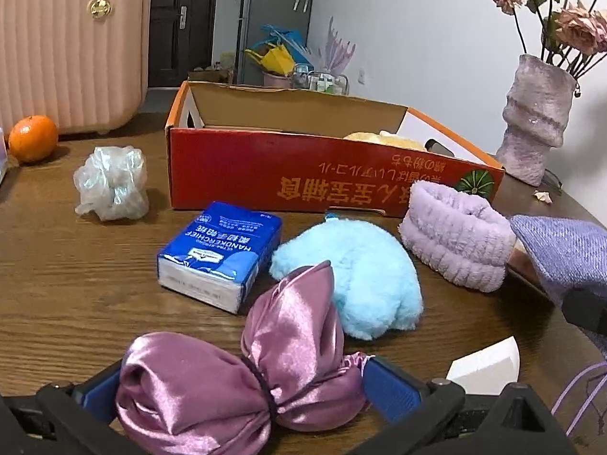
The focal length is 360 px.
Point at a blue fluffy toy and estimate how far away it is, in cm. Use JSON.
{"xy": [376, 297], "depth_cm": 18.4}
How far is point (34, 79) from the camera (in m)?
0.35
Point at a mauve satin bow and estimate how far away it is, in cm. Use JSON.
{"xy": [190, 401], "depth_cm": 10.5}
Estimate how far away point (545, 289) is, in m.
0.16
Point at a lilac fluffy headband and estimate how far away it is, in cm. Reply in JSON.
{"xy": [450, 229], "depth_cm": 22.9}
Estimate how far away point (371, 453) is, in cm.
6.5
